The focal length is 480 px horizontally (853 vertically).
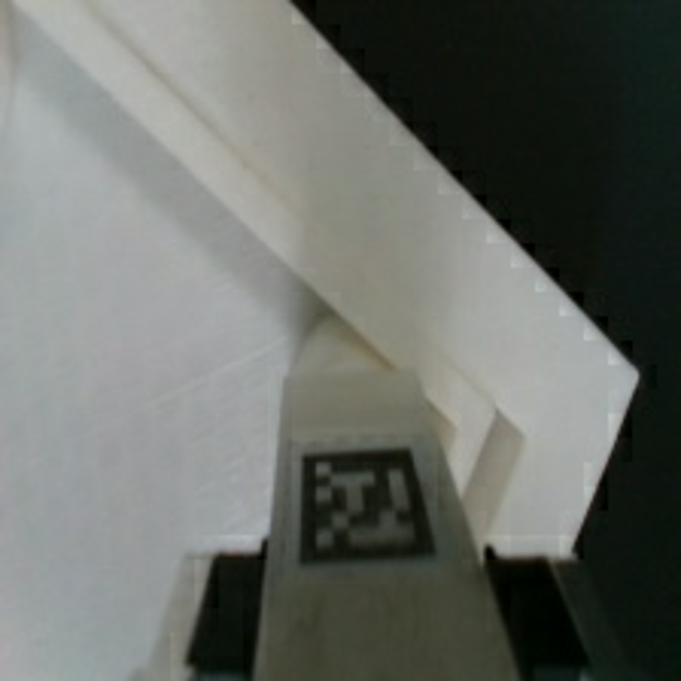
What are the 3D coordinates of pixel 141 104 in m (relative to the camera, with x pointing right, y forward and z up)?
(-0.041, 0.096, 0.026)

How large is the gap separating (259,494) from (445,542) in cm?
8.3

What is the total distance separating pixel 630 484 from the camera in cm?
14.6

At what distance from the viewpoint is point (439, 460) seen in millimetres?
82

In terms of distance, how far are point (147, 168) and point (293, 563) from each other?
0.274 ft

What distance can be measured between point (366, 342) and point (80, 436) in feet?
0.281

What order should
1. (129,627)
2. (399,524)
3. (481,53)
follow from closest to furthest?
(399,524) < (481,53) < (129,627)

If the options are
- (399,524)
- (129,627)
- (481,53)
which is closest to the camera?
(399,524)

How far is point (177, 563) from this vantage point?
144mm

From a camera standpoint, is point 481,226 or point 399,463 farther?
point 481,226

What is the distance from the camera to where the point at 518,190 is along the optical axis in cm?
13.0

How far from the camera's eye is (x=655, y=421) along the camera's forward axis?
142 millimetres

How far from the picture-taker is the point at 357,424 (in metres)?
0.090

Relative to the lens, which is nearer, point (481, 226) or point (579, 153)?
point (481, 226)

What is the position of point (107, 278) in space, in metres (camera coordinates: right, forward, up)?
(-0.064, 0.129, 0.009)

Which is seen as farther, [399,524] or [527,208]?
[527,208]

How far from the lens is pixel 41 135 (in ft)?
0.403

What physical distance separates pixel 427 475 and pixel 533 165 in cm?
7.3

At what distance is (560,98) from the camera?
0.127 meters

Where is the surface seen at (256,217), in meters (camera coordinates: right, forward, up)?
(-0.019, 0.101, 0.014)

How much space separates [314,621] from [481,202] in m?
0.090

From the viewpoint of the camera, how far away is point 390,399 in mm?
96
